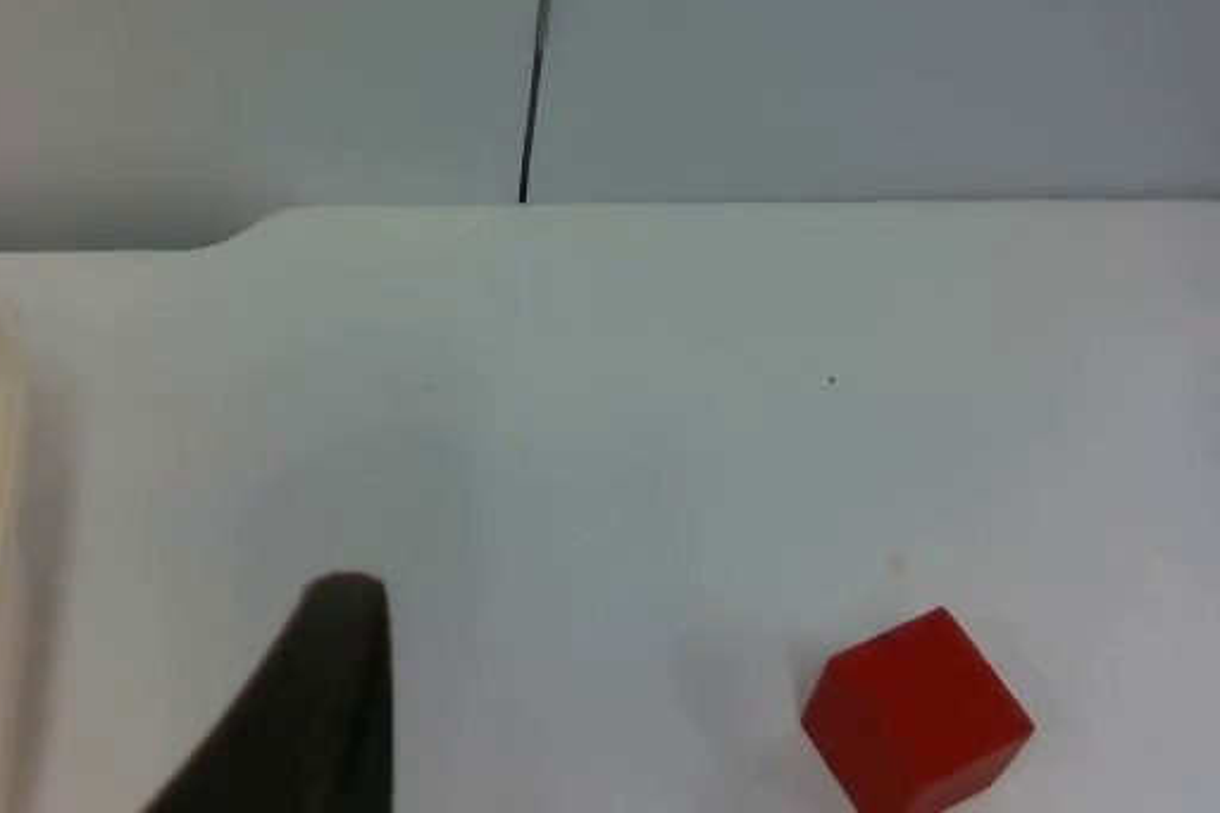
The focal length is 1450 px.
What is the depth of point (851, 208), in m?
0.711
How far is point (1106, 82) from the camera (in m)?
0.660
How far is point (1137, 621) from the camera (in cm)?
56.0
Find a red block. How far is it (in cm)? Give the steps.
Pixel: (916, 709)
Edge pixels: (831, 773), (993, 668)
Size in pixels = √((993 − 831)² + (773 − 668)²) = 193 px
Physical size ≈ 6.7 cm
Distance = focal length × physical size ÷ size in pixels = 1450 × 6.7 ÷ 193 = 50.3 cm
